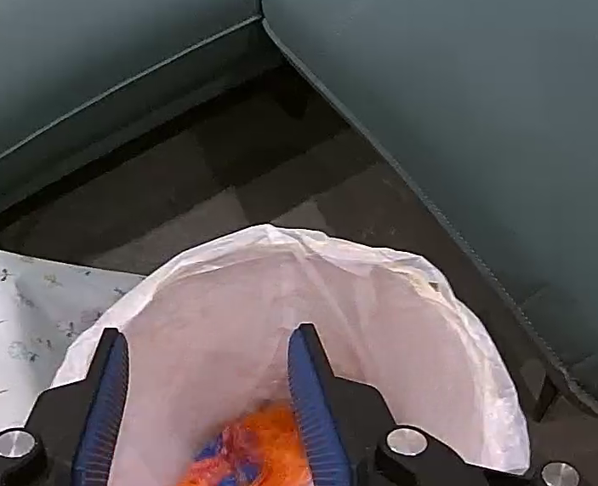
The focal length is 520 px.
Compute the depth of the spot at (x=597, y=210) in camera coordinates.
approximately 39.8 centimeters
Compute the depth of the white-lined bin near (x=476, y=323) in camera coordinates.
approximately 27.4 centimeters
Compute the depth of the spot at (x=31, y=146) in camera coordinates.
approximately 72.9 centimeters
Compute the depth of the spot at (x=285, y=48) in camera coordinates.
approximately 72.6 centimeters
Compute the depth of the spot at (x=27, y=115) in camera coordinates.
approximately 70.3 centimeters
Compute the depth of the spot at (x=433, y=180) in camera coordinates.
approximately 51.4 centimeters
